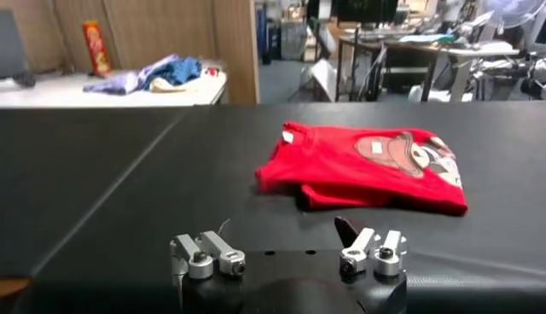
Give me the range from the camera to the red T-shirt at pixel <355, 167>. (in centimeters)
About 39.6 cm.
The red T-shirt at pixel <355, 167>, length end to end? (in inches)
About 10.5 in.
